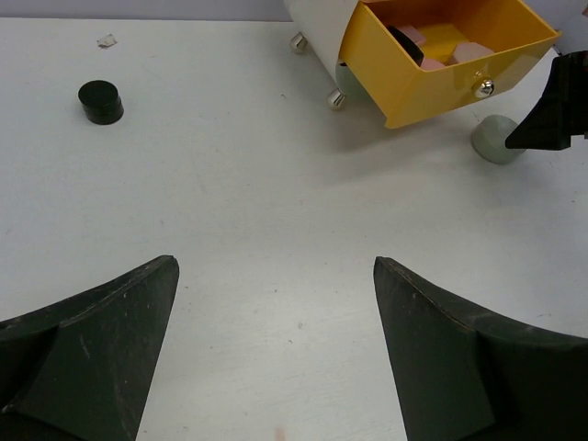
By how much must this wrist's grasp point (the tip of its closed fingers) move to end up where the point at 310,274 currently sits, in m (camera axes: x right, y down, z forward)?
(0.031, 0.040, 0.261)

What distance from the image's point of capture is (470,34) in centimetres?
49.4

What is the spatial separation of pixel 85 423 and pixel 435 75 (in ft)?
1.238

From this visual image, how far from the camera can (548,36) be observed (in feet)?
1.369

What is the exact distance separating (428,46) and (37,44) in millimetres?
534

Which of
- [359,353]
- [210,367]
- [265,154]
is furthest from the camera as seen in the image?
[265,154]

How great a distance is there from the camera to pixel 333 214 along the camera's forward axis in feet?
1.483

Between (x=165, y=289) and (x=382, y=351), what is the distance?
1.012 feet

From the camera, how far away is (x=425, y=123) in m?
0.554

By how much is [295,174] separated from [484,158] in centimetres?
30.0

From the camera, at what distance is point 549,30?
41.4 centimetres

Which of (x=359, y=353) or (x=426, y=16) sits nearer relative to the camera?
(x=359, y=353)

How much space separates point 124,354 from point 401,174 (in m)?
0.460

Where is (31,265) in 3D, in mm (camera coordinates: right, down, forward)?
(-259, 43, 362)

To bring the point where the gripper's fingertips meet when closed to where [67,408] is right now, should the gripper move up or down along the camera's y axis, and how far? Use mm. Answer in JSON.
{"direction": "down", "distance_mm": 24}

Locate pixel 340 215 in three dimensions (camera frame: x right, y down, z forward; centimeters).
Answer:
(6.7, -1.1, 45.3)

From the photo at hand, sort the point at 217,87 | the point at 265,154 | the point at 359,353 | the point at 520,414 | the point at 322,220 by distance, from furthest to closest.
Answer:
1. the point at 217,87
2. the point at 265,154
3. the point at 322,220
4. the point at 359,353
5. the point at 520,414

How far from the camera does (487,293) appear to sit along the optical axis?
439 mm

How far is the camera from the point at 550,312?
0.442 metres

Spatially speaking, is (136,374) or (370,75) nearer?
(136,374)

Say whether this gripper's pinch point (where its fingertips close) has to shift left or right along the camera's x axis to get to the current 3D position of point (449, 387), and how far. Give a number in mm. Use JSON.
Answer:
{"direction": "right", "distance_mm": 42}

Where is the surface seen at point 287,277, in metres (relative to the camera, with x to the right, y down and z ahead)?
(0.000, 0.060, 0.404)

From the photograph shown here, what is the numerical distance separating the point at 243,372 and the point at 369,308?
0.507 feet

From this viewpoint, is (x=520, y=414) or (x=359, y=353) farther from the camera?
(x=359, y=353)

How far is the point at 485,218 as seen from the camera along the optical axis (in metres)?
0.492

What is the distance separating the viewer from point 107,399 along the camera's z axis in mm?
95

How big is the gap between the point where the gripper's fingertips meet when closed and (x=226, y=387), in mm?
245
